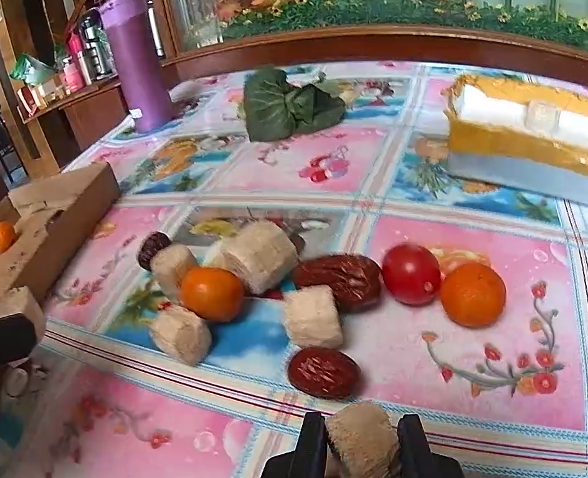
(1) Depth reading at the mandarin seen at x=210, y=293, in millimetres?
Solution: about 187 mm
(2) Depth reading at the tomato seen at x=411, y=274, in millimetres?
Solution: about 174 mm
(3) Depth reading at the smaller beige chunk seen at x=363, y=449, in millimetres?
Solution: about 96 mm
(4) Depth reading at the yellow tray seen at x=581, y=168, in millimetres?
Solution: about 208 mm
